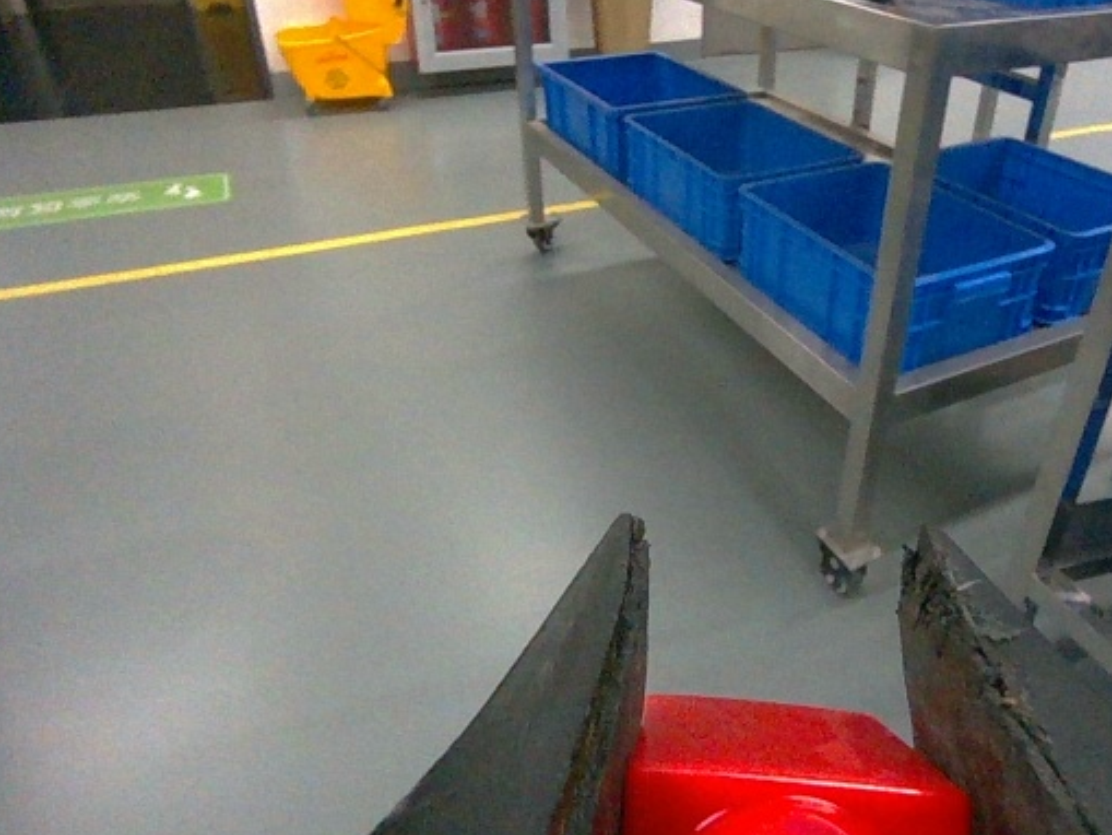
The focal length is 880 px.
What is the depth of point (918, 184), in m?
1.062
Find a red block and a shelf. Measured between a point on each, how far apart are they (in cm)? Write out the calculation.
Red block: at (791, 788), depth ≈ 7.5 cm
Shelf: at (901, 210), depth ≈ 108.4 cm
Gap across the image ≈ 34.3 cm
Depth gap = 108.4 - 7.5 = 100.9 cm
Straight-line distance = sqrt(gap across the image^2 + depth gap^2) = sqrt(34.3^2 + 100.9^2) = 106.6 cm
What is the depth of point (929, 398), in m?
1.284
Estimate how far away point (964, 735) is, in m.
0.081
